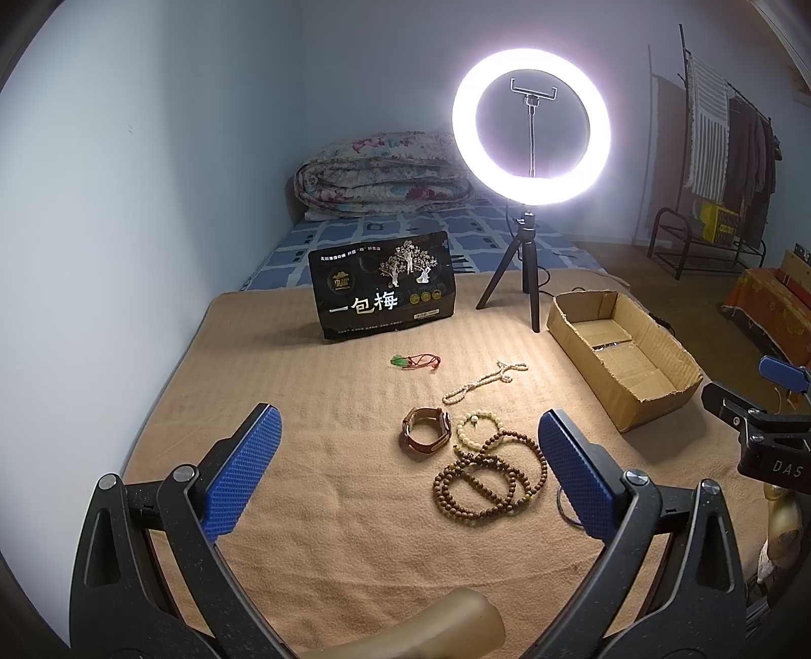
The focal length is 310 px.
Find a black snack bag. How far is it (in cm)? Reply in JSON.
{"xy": [373, 287], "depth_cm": 50.0}
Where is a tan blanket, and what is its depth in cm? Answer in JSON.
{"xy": [342, 543], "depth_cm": 24.6}
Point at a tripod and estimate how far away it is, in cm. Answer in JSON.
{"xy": [525, 236], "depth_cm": 49.1}
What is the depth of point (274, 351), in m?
0.494
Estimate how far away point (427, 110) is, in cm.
129.6
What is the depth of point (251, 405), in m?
0.395
